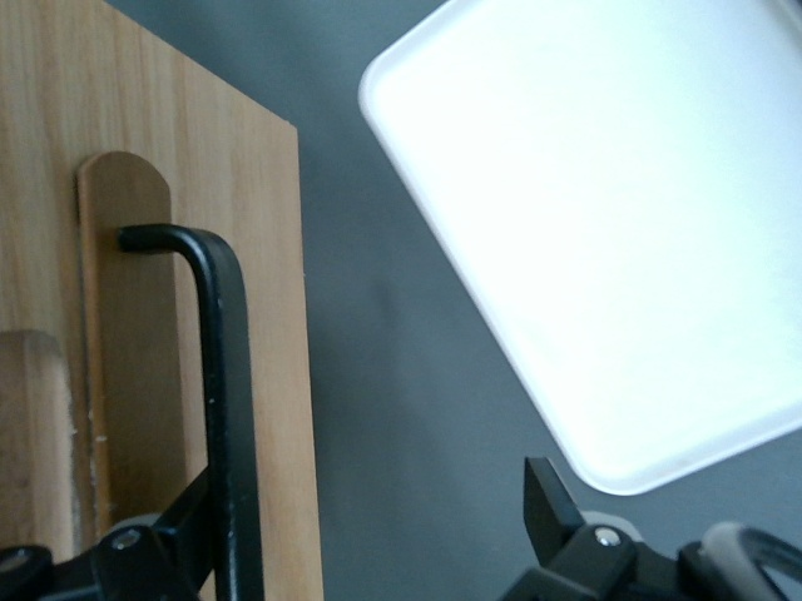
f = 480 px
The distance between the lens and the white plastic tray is 13.5 in.
